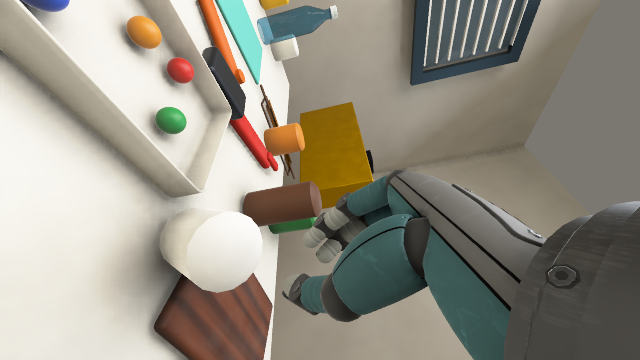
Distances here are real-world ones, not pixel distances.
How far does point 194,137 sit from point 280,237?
165.2 cm

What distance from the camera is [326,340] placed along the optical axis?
1.348 m

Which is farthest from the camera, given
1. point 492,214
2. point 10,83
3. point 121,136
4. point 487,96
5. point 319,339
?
point 487,96

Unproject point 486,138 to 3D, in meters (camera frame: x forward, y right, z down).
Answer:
(1.839, 1.270, -0.317)

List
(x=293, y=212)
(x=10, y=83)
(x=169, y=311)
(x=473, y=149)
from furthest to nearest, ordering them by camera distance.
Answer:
(x=473, y=149)
(x=293, y=212)
(x=169, y=311)
(x=10, y=83)

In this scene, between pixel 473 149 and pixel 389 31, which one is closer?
pixel 389 31

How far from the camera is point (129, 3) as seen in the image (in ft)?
0.739

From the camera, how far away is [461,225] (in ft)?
0.210

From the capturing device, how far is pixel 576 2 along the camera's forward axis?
47.59 inches

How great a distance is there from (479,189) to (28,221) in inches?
82.12

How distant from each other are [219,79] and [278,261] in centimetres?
159.5

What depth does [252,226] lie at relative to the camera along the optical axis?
0.189m

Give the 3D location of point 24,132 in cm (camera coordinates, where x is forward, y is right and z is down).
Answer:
(13.6, -16.6, -2.7)

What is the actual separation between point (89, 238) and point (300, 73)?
4.610 ft

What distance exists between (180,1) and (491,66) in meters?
1.602

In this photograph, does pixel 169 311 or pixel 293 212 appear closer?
pixel 169 311

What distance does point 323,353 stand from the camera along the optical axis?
51.66 inches

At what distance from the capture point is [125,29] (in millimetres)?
215

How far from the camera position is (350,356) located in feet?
4.191

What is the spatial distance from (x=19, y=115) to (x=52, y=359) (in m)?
0.135

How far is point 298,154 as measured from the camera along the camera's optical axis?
1.860 metres

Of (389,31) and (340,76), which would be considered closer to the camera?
(389,31)

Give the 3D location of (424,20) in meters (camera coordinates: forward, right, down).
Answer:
(1.171, 0.508, -0.775)
